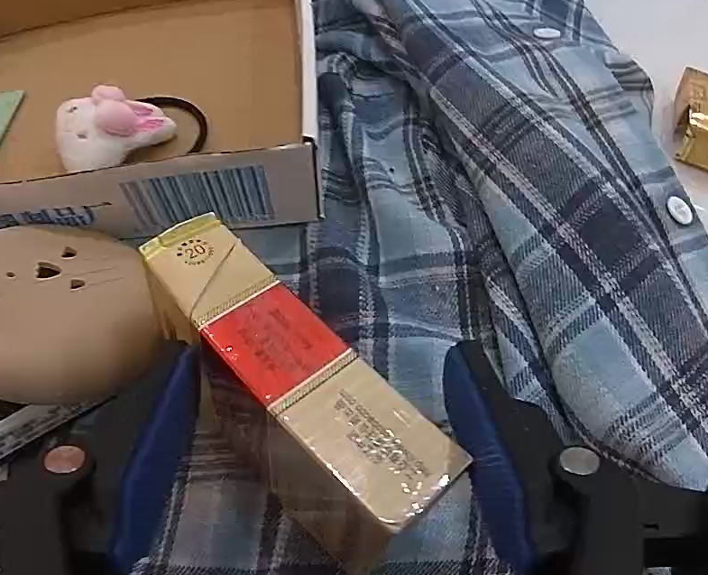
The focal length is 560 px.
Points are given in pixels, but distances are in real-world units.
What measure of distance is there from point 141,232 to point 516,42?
17.4 cm

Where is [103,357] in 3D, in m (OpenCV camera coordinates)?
(-0.068, 0.021, 0.140)

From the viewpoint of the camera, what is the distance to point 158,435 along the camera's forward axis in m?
0.088

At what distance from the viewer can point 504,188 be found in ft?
0.594

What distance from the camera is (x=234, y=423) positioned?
13.6cm

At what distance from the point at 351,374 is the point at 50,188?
0.127m

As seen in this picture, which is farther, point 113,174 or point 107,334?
point 113,174

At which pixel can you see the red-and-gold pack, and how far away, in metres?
(305, 385), 0.106 metres

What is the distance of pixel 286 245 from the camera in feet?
0.649

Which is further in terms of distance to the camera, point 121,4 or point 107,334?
point 121,4

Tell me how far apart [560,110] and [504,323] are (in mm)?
83

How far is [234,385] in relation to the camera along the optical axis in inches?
4.48

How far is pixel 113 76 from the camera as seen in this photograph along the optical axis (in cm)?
25.3

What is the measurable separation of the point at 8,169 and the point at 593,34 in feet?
1.027

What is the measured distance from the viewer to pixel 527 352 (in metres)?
0.161

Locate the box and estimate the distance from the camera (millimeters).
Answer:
(224,191), 179 millimeters

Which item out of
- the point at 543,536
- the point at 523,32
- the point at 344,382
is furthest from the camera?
the point at 523,32

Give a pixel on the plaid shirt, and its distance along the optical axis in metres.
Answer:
[548, 178], 0.173 metres

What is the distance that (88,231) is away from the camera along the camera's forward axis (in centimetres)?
18.3

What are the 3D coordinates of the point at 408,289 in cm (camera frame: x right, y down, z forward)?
(1.8, 0.1, 18.5)
